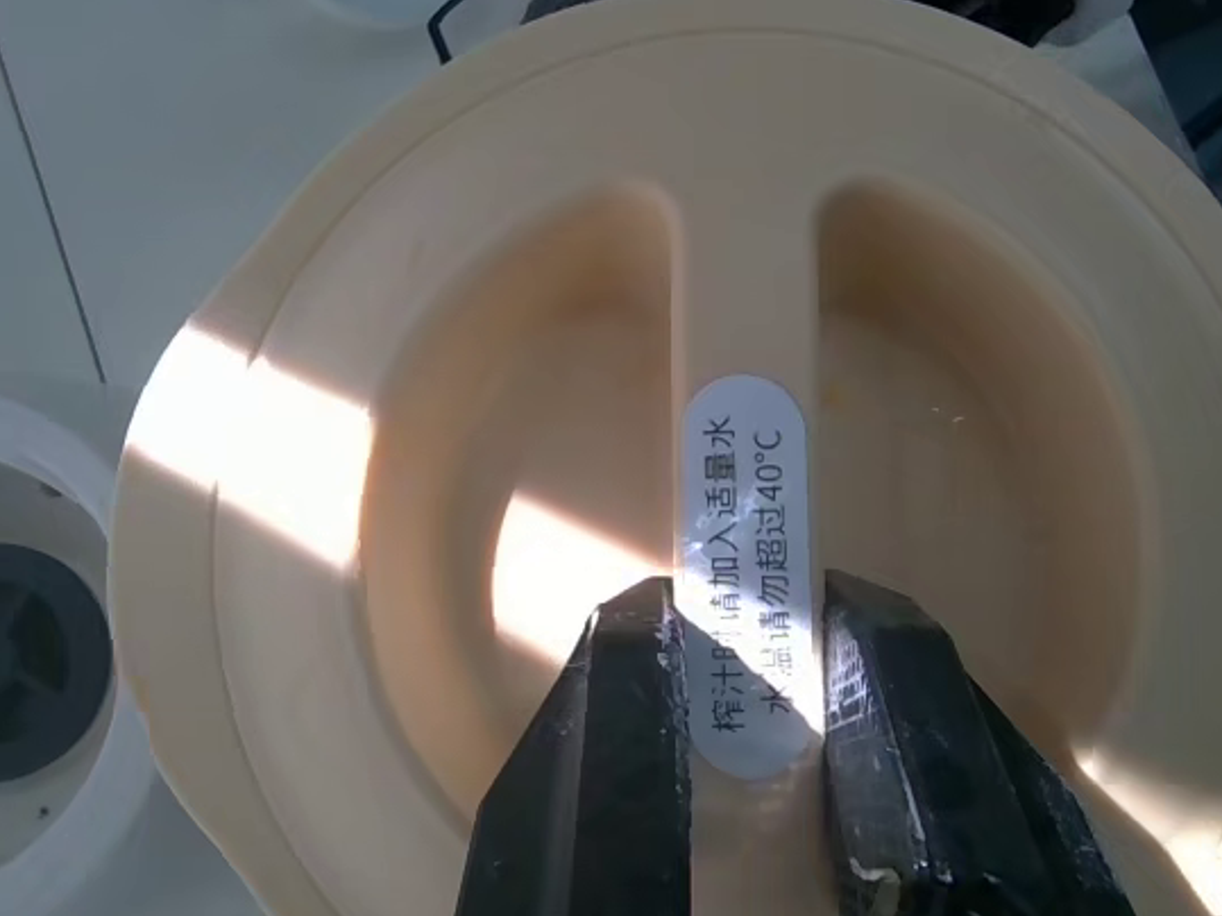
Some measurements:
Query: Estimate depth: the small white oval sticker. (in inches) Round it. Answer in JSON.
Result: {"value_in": 4}
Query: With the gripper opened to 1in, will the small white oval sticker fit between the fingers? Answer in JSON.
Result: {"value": true}
